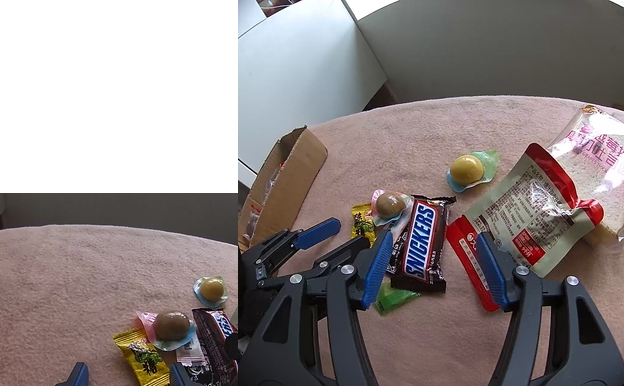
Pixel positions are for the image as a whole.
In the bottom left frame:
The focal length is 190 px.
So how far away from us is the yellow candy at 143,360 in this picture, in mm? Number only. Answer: 119
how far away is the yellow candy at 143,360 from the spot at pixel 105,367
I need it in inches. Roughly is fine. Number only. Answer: 1
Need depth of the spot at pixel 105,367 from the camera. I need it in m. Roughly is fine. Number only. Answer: 0.12
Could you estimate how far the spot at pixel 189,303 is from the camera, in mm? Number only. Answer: 174
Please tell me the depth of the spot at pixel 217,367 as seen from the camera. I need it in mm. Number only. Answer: 119
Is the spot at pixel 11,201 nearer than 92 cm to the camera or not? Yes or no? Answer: Yes
